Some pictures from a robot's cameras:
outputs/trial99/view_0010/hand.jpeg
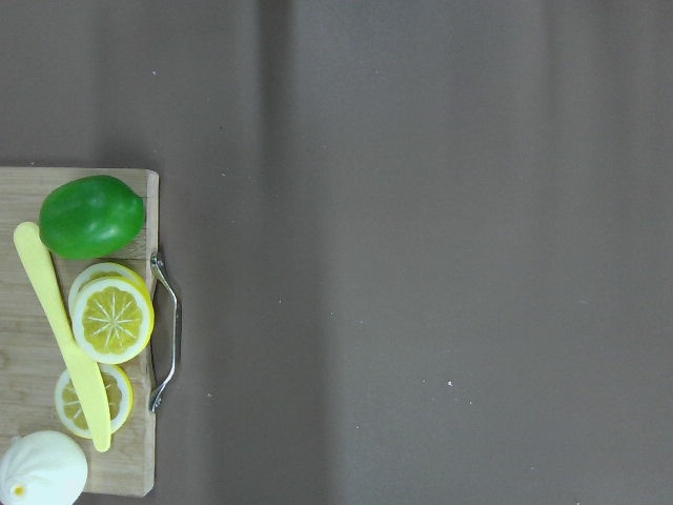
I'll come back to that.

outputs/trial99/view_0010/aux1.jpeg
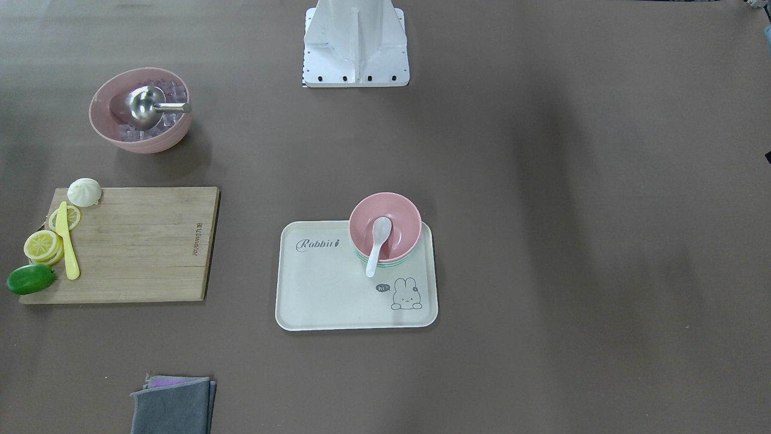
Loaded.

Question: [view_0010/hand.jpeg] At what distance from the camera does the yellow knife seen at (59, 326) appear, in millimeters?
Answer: Approx. 345 millimeters

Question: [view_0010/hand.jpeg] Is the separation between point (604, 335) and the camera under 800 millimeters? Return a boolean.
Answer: True

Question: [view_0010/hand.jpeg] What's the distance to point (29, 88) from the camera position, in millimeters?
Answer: Approx. 368 millimeters

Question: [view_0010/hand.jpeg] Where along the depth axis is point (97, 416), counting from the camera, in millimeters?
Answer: Approx. 345 millimeters

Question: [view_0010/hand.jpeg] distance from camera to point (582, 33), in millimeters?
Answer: Approx. 332 millimeters

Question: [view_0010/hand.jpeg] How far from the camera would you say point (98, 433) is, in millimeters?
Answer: Approx. 345 millimeters

